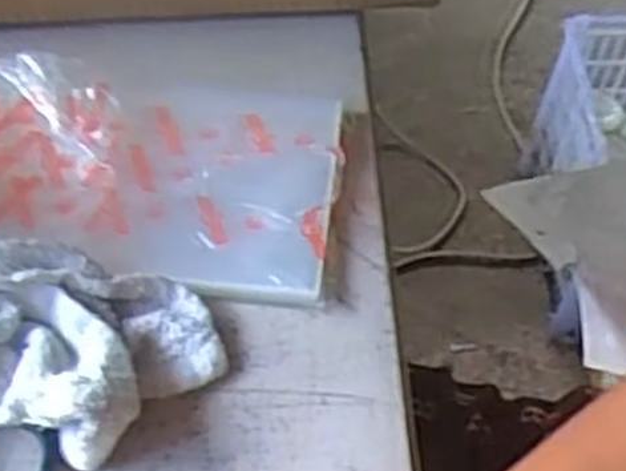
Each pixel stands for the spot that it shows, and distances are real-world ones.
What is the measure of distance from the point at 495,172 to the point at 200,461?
1225mm

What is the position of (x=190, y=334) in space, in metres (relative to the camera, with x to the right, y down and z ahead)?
(-0.050, 0.040, 0.423)

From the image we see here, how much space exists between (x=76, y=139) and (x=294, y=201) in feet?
0.362

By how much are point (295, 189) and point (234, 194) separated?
0.027m

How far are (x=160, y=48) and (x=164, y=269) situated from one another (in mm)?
150

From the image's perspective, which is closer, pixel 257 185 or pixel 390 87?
pixel 257 185

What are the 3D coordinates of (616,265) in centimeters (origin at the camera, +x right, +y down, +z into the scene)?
(24.1, 2.5, 86.1)

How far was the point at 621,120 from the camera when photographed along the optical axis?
1.476 meters

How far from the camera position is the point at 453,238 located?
4.798ft

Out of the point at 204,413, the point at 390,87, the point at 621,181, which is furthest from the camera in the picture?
the point at 390,87

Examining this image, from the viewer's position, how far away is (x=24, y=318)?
42.4 cm

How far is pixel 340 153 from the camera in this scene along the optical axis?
1.589 ft

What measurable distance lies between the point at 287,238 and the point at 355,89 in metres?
0.106

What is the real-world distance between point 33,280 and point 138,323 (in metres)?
0.047

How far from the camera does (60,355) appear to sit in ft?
1.313

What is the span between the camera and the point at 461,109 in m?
1.632

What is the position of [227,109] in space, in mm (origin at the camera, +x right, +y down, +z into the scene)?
(-41, -60, 506)

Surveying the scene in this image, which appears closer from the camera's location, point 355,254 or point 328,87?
point 355,254

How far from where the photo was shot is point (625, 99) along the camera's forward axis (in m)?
1.454

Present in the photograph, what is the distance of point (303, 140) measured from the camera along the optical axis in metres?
0.487

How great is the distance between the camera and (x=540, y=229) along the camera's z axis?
0.883 meters

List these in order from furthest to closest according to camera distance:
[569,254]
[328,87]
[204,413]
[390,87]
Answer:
[390,87] → [569,254] → [328,87] → [204,413]

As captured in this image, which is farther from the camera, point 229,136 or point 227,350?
point 229,136
